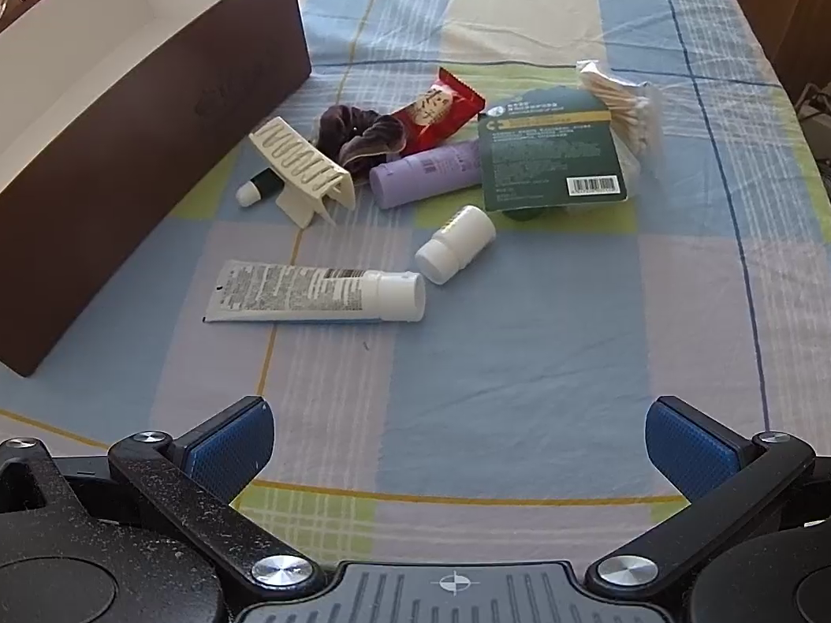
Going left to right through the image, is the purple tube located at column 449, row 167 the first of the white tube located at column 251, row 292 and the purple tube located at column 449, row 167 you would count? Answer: no
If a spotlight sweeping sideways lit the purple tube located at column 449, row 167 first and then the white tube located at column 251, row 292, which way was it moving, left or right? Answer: left
